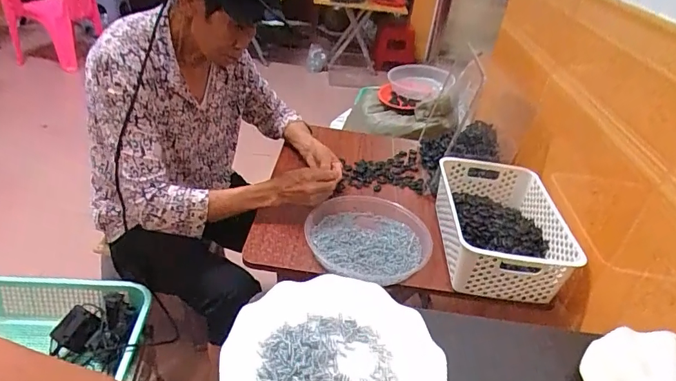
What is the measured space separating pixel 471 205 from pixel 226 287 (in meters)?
0.554

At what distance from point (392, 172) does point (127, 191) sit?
0.610 meters

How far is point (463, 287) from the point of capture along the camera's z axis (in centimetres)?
78.9

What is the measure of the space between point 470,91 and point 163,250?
0.989 meters

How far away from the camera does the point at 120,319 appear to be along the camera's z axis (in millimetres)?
1026

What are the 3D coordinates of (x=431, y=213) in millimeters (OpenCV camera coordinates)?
(203, 50, 995)

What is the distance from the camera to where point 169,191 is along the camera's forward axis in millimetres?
859

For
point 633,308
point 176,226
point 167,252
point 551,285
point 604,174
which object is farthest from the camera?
point 167,252

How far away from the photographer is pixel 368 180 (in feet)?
3.629

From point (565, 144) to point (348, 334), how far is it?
0.729 meters

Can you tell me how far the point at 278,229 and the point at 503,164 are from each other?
1.633 feet

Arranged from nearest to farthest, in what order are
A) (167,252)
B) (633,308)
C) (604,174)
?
(633,308) < (604,174) < (167,252)

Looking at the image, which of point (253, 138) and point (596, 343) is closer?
point (596, 343)

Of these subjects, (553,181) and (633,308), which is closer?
(633,308)

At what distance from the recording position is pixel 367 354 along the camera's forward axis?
41.6cm

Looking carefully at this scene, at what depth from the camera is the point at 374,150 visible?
1.206 meters

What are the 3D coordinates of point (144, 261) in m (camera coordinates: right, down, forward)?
(-0.460, 0.168, 1.083)

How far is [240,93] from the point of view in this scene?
1.167m

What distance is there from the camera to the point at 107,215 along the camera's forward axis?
3.456ft

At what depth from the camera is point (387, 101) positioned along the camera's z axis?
157.6 cm

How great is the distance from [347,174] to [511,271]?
463 mm

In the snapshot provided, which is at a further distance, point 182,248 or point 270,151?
point 270,151

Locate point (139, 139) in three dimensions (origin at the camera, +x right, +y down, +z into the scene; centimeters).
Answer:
(-37.6, -9.7, 86.1)
